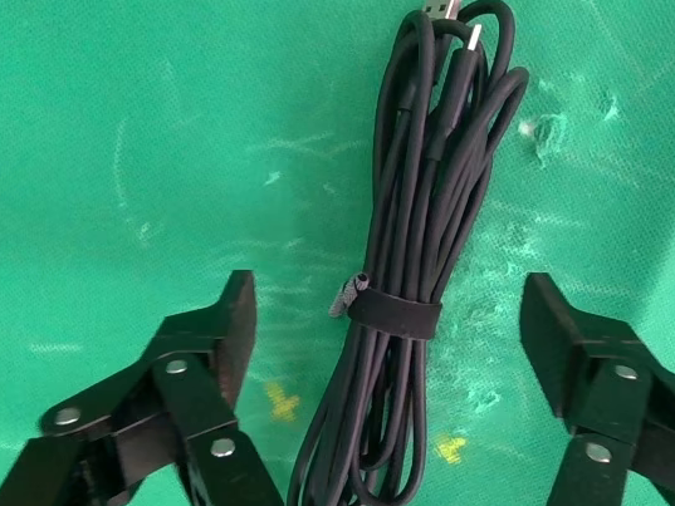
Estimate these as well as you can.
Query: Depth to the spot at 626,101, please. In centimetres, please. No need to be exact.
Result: roughly 18 centimetres
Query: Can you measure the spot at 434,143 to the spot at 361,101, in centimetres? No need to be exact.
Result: roughly 4 centimetres
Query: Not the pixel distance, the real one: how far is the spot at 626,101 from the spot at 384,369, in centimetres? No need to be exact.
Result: roughly 12 centimetres
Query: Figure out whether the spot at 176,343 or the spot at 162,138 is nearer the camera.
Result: the spot at 176,343
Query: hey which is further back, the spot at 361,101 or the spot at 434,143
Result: the spot at 361,101
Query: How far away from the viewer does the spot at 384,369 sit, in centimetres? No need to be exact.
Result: roughly 18 centimetres
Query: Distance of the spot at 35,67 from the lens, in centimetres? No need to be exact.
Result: roughly 19 centimetres
